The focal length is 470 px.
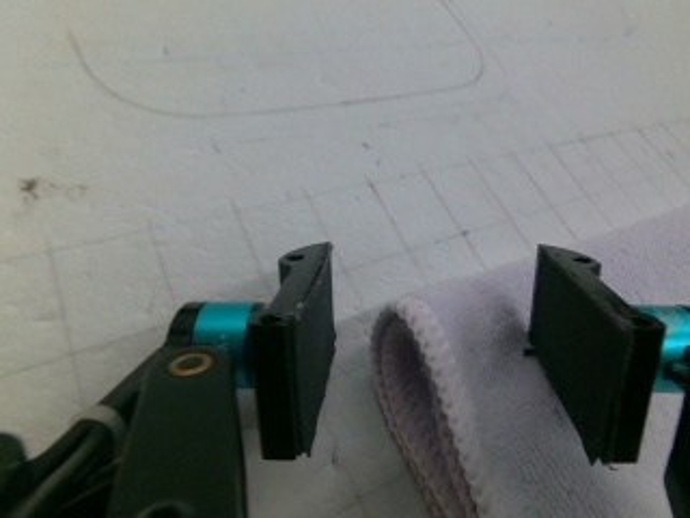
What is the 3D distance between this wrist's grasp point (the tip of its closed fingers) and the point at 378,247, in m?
0.020

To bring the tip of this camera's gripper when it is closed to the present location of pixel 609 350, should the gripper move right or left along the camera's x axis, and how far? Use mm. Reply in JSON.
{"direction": "right", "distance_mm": 21}

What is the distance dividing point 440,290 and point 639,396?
47 millimetres

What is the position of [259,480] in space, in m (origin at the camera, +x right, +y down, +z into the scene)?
(-0.016, 0.042, 0.089)

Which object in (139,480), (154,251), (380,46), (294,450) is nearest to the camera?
(139,480)

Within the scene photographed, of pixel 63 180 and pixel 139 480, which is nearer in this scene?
pixel 139 480

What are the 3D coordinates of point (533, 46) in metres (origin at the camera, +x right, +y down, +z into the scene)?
(0.086, -0.097, 0.206)

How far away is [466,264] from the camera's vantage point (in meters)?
0.129

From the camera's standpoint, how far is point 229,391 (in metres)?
0.061

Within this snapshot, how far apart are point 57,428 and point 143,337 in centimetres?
2.1

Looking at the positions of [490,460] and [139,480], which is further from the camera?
[490,460]

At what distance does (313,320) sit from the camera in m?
0.076

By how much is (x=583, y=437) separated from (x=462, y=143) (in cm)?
10.7

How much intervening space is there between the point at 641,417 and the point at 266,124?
117 millimetres

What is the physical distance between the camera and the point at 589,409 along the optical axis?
0.074 metres

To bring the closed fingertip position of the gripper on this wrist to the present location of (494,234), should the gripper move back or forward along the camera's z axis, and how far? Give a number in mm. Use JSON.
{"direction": "forward", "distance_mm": 26}

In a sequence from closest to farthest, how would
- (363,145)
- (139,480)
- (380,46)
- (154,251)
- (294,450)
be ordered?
(139,480), (294,450), (154,251), (363,145), (380,46)

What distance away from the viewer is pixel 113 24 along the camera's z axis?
14.4cm

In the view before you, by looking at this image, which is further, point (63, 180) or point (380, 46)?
point (380, 46)

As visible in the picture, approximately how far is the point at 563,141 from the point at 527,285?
0.087 meters

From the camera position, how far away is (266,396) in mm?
69

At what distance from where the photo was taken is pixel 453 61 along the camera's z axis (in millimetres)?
182

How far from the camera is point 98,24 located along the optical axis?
0.143 meters

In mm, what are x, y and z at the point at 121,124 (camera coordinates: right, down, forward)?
(-57, -35, 126)

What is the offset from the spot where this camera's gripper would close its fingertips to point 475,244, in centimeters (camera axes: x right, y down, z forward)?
(1.8, -1.1, 2.2)

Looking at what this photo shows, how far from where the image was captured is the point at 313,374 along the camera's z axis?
7.6 cm

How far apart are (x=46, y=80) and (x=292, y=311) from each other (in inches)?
4.14
